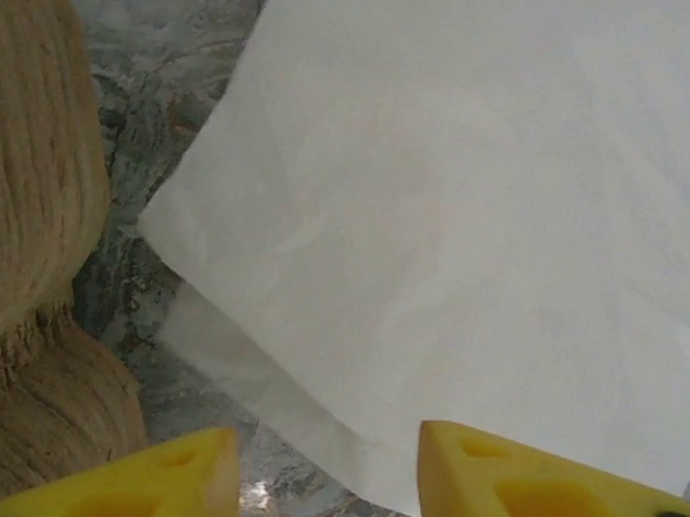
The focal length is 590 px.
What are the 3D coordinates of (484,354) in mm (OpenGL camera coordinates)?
(40, -28, -173)

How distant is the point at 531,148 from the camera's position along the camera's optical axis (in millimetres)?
170

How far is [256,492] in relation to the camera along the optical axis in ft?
0.803

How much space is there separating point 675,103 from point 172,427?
209mm

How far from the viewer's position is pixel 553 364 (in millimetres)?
180

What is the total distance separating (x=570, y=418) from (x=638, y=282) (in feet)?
0.153

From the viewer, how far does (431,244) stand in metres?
0.168

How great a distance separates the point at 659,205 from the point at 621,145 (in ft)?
0.075

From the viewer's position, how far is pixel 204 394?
0.233 meters

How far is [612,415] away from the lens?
0.612 ft

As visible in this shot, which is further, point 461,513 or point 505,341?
point 505,341

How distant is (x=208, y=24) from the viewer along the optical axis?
0.662 feet

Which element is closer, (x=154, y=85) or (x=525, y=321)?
(x=525, y=321)

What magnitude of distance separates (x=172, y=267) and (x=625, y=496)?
0.166 metres

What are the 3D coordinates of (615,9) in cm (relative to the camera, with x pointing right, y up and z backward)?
(7.6, 7.0, -16.3)

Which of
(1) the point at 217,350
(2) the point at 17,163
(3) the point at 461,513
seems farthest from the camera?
(1) the point at 217,350

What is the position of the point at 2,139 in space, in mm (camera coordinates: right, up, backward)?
(-61, 21, -101)

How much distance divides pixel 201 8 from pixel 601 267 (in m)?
0.158

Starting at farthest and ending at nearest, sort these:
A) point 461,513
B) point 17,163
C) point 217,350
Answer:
point 217,350 → point 17,163 → point 461,513

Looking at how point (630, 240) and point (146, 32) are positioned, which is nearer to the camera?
point (630, 240)

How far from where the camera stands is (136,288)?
22.0 centimetres

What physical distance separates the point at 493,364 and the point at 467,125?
6.9 cm

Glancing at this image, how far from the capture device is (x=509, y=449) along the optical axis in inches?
3.22
